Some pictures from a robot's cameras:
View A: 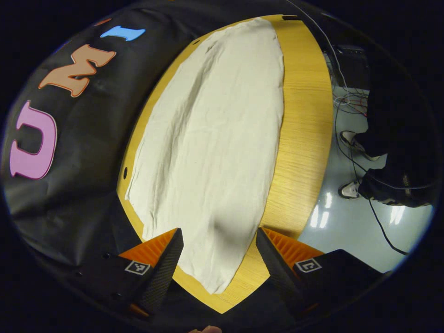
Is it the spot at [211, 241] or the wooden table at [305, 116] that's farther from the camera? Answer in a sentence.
In terms of distance to the camera, between the spot at [211, 241] and the wooden table at [305, 116] the larger belongs to the spot at [211, 241].
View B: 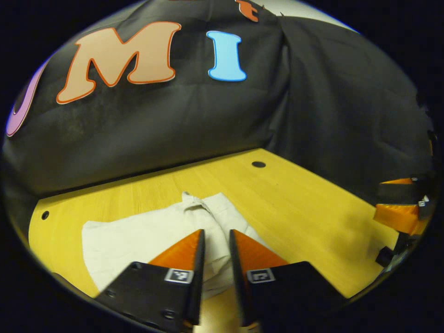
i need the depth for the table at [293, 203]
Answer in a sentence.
The depth of the table at [293, 203] is 35.4cm.
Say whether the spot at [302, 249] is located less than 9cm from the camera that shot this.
Nope
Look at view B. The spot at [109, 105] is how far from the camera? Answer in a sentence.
Looking through the camera, the spot at [109, 105] is about 25.6cm away.
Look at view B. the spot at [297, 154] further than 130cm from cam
Nope
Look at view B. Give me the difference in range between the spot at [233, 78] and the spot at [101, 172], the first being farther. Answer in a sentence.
The camera's distance to the spot at [233, 78] is greater than its distance to the spot at [101, 172] by 8.7cm.
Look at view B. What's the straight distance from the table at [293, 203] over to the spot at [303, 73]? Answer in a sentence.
The estimated distance from the spot at [303, 73] to the table at [293, 203] is 82.4cm.
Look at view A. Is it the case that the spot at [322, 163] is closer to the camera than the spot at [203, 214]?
Yep
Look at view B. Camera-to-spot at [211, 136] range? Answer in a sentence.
In camera coordinates, the spot at [211, 136] has a depth of 48.2cm.
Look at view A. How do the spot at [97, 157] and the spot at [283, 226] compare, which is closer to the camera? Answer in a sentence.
In the comparison between the spot at [97, 157] and the spot at [283, 226], the closer to the camera is the spot at [283, 226].
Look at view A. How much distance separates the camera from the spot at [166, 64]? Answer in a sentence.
Seen from the camera, the spot at [166, 64] lies at a depth of 62.0cm.
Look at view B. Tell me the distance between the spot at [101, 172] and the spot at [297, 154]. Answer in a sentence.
The direct distance between the spot at [101, 172] and the spot at [297, 154] works out to 92.2cm.
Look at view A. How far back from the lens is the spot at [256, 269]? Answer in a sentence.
The estimated depth of the spot at [256, 269] from the camera is 13.7cm.
